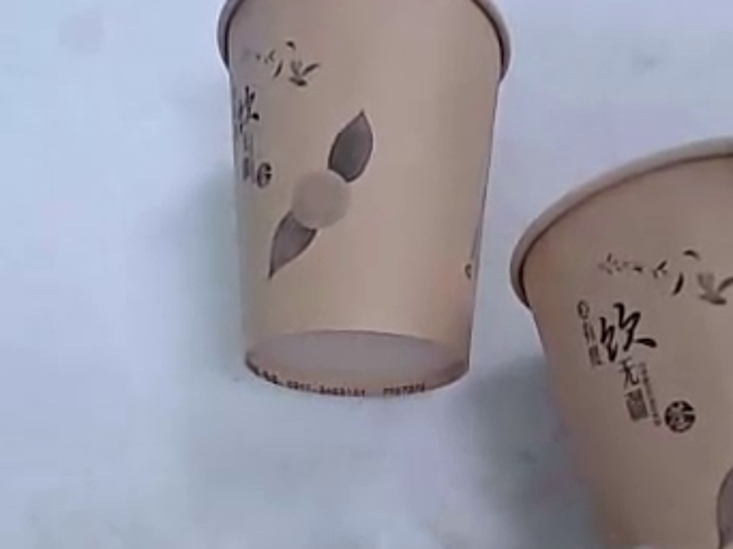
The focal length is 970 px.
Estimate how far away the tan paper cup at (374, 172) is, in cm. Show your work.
Actual span ≈ 5.5 cm
Edge pixels: (236, 172), (487, 172)
Span in pixels = 487 − 236 = 251 px
Distance = focal length × actual span ÷ span in pixels = 970 × 5.5 ÷ 251 = 21.3 cm
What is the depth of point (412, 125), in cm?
20.1
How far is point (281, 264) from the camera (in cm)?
20.4
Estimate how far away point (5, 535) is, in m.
0.26
